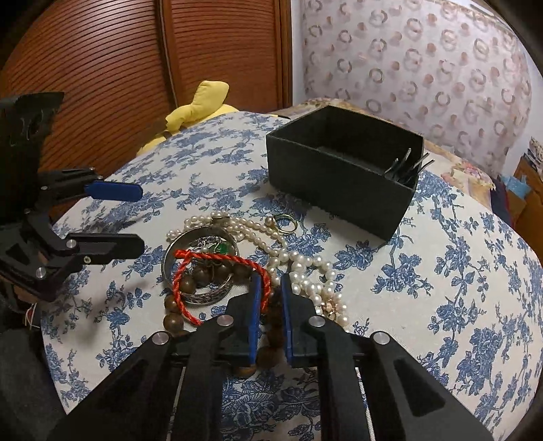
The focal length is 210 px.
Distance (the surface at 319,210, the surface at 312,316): 11.5 cm
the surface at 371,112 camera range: 160.7 cm
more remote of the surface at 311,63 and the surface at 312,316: the surface at 311,63
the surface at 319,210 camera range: 18.3 cm
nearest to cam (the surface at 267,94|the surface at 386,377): the surface at 386,377
